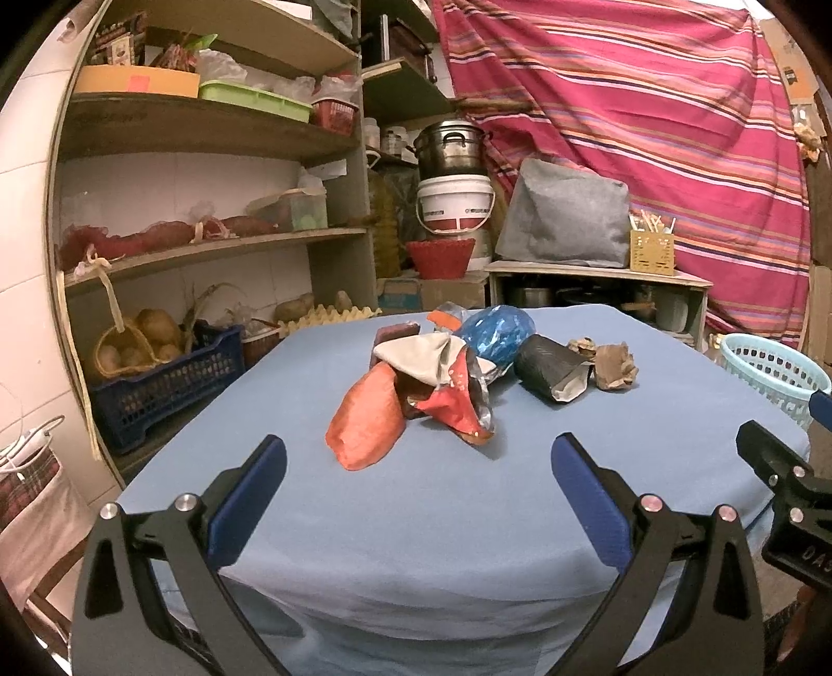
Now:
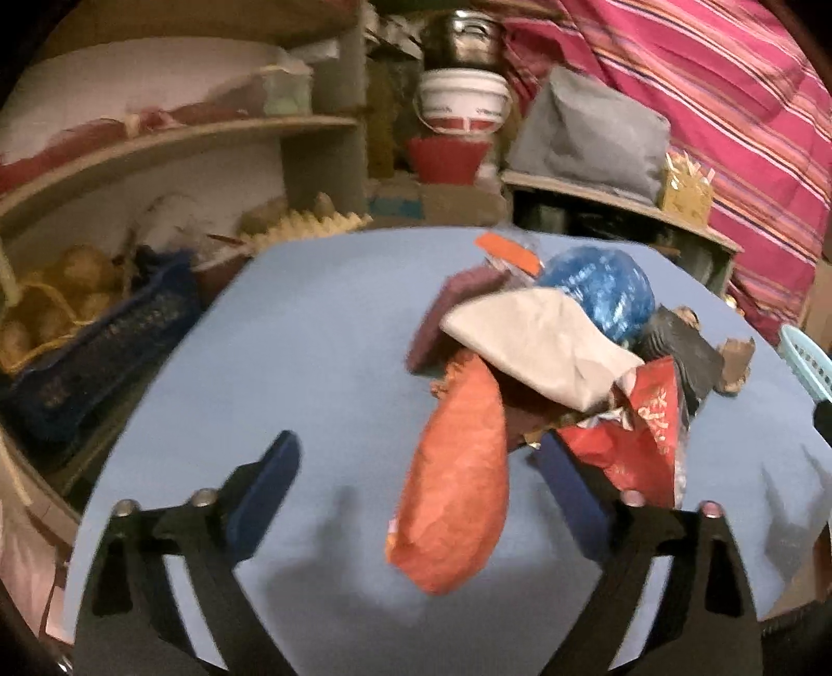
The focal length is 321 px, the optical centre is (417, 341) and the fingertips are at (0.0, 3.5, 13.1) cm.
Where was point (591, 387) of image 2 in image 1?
[448, 375]
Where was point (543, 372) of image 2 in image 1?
[418, 368]
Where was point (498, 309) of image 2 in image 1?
[404, 342]
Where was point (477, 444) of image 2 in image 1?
[377, 398]
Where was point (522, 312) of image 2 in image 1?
[417, 343]
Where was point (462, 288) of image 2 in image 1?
[384, 333]
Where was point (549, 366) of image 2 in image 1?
[422, 365]
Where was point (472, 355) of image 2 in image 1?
[382, 362]
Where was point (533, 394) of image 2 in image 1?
[415, 381]
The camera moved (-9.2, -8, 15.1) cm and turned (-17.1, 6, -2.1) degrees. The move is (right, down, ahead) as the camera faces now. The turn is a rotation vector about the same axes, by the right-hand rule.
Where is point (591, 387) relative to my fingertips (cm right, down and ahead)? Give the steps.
In image 1: (448, 375)
Lens distortion: too large to triangulate
Estimated depth ≈ 14.8 cm
Right of the camera ≈ 9.1 cm
Down from the camera ≈ 2.4 cm
Offset = (right, down, depth) - fingertips = (9.1, 2.4, 14.8) - (0.0, 3.5, 13.1) = (9.1, -1.1, 1.7) cm
Between the fingers? no
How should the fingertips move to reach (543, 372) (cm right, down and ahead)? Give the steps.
In image 1: (418, 368)
Lens distortion: small
With the camera's turn undone = (418, 368) rotated by (17.1, -6, 2.1) degrees = (384, 270)
Disparity in x = 384 - 543 = -159 px
Pixels from centre = 384 - 417 = -33 px
Depth = (focal length × move right - pixels from centre × move ahead) / disparity = (321 × (-9.2) - (-33) × 15.1) / (-159) = (-2953.2 - (-498.3)) / (-159) = -2454.9 / (-159) = 15.4 cm
Right of the camera ≈ 6.4 cm
Down from the camera ≈ 1.6 cm
Offset = (right, down, depth) - fingertips = (6.4, 1.6, 15.4) - (0.0, 3.5, 13.1) = (6.4, -1.9, 2.3) cm
Between the fingers? no
